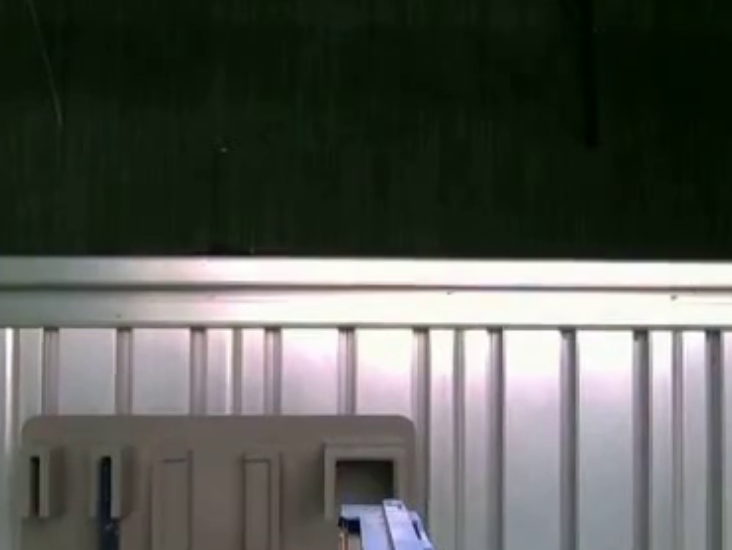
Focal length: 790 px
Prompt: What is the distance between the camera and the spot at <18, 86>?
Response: Somewhere near 1.27 m.

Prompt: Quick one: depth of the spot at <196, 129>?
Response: Depth: 1.27 m.

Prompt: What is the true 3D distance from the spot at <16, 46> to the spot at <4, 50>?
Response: Straight line: 0.02 m.

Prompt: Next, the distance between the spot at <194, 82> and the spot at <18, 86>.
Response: approx 0.28 m

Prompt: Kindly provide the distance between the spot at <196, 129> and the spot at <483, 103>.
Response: I'd say 0.46 m.

